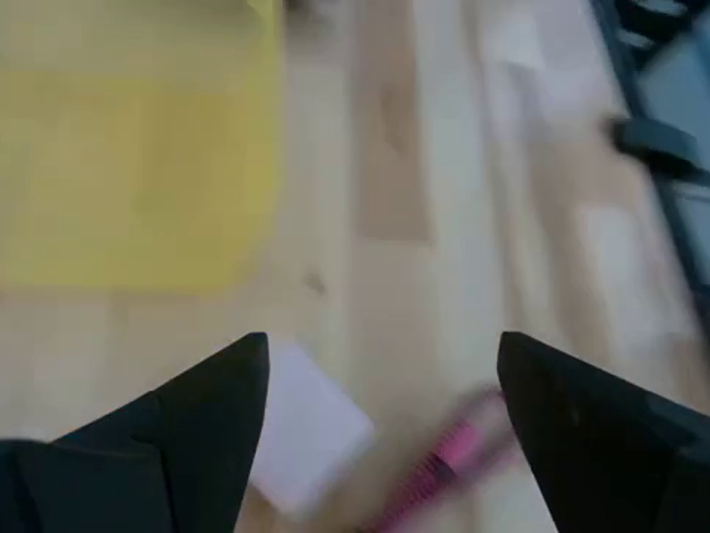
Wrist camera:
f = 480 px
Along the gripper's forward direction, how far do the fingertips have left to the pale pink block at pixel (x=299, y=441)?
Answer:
Approx. 0.039 m
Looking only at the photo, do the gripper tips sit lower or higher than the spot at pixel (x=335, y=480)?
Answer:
Higher
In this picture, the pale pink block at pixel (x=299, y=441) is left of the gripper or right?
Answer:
Left
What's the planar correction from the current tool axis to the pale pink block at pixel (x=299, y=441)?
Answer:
0.026 m left, 0.056 m down
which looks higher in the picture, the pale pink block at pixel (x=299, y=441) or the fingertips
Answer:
The fingertips
